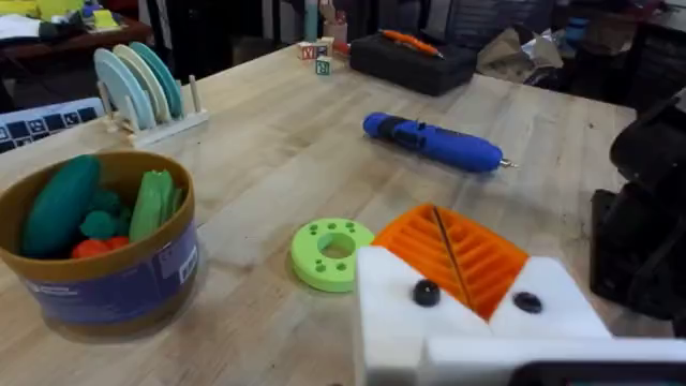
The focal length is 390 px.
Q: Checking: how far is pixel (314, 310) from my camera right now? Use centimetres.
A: Approximately 34.5 centimetres.
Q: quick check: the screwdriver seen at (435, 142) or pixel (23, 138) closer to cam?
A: Should be the screwdriver seen at (435, 142).
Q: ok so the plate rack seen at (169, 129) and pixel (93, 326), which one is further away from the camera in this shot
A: The plate rack seen at (169, 129), it's more distant.
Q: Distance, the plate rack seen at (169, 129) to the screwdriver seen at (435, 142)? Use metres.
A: It comes to 0.384 metres.
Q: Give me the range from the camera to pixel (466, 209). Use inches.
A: 18.9 inches or so.
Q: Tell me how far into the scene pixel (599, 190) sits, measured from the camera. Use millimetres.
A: Approximately 523 millimetres.
